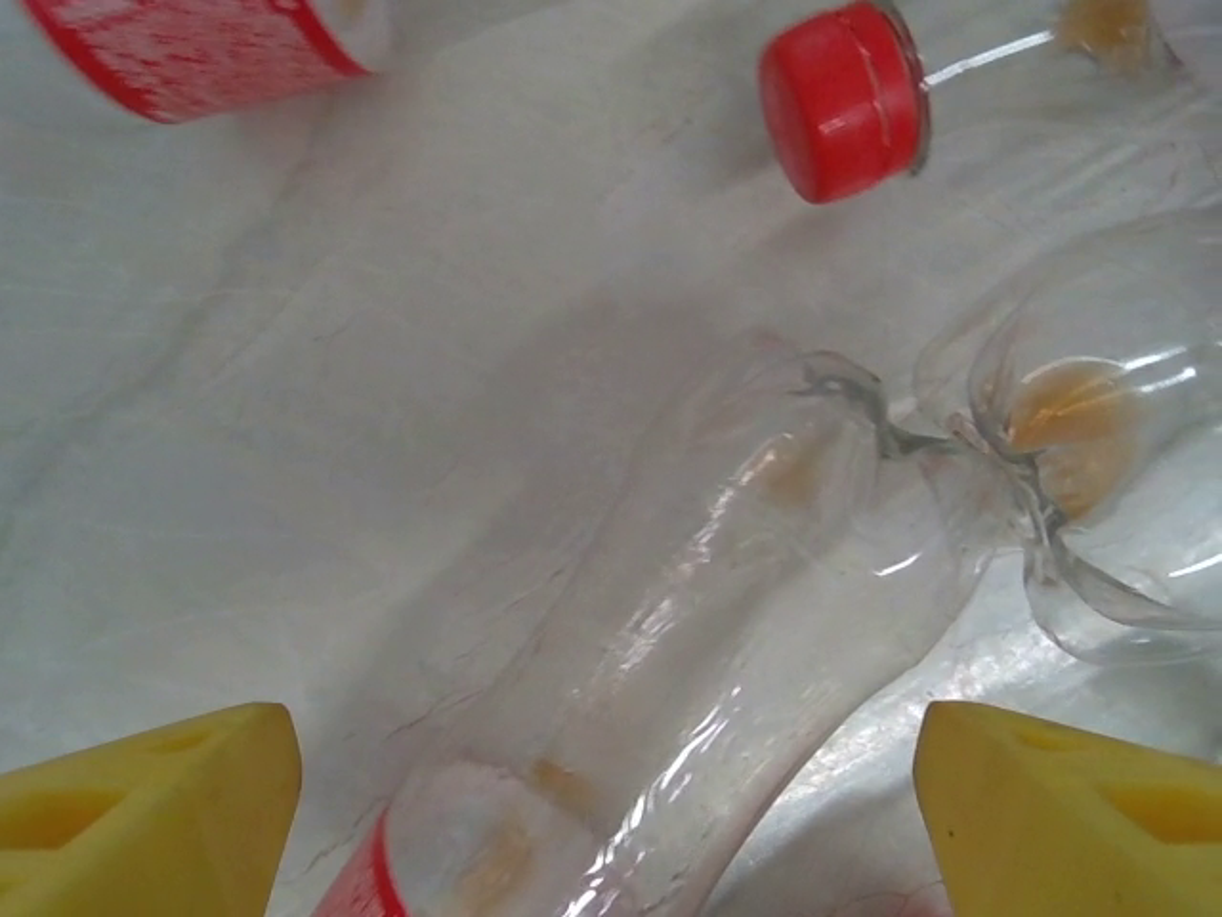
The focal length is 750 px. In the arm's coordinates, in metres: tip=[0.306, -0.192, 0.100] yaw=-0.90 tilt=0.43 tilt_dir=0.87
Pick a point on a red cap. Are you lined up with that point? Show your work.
Red cap: pixel (842, 77)
Going straight down, the gripper lands at: (636, 600)
Error right in the picture ≈ 0.036 m
Error up in the picture ≈ 0.094 m
Picture right, in the arm's axes = (cos(yaw), sin(yaw)) = (cos(-0.90), sin(-0.90)) = (0.622, -0.783)
Picture up, in the arm's axes = (-sin(yaw), cos(yaw)) = (0.783, 0.622)
Move = error right × picture right + error up × picture up = 0.036 × (0.622, -0.783) + 0.094 × (0.783, 0.622) = (0.096, 0.030) m
New position = tip + move = (0.306, -0.192) + (0.096, 0.030) = (0.402, -0.162) m
Distance to move = √(0.096² + 0.030²) = 0.101 m
Lined up (within 0.02 m)? 0.101 ≥ 0.02, so no
